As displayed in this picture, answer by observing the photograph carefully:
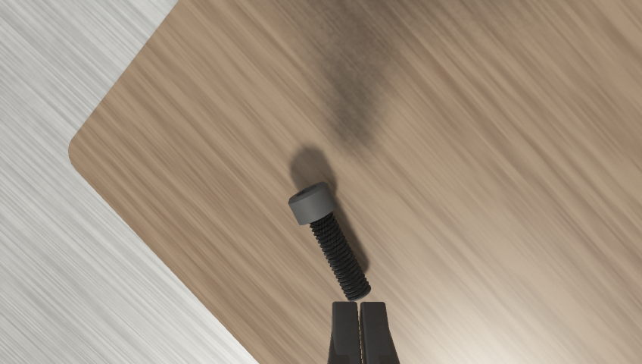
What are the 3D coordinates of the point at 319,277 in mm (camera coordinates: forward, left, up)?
(178, 0, -37)

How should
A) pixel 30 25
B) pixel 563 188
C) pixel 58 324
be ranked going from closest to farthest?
1. pixel 563 188
2. pixel 30 25
3. pixel 58 324

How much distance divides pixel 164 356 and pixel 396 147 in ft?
0.463

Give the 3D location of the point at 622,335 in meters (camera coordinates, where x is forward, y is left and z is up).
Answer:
(0.157, -0.103, -0.052)

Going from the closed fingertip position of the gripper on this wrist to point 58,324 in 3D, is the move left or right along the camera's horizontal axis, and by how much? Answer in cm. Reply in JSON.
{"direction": "left", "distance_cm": 13.5}

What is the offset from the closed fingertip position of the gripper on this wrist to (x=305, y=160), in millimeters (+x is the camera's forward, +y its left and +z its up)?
(38, 16, 44)

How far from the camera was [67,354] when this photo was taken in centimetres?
22.2

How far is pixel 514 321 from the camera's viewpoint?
165 millimetres

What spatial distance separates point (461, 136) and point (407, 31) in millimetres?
38

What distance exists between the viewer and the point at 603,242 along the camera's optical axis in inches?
5.93

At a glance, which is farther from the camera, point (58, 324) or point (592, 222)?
point (58, 324)

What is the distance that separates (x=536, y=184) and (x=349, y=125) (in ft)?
0.211

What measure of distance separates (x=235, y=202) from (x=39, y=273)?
10.8 centimetres

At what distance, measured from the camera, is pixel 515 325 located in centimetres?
16.5

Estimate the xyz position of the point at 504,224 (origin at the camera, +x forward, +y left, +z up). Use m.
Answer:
(0.157, -0.062, -0.015)

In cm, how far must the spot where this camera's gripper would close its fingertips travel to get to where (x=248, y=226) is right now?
6.6

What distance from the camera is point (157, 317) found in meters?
0.203

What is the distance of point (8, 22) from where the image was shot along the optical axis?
0.182 m

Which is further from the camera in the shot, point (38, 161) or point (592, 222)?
point (38, 161)

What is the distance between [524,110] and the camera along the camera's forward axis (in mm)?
146

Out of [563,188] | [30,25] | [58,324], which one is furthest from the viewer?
[58,324]

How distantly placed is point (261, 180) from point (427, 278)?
71 mm

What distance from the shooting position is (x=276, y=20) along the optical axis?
6.17 inches

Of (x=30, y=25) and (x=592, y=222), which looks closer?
(x=592, y=222)

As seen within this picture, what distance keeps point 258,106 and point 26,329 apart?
166 mm

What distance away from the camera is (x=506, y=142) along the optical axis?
0.150 meters
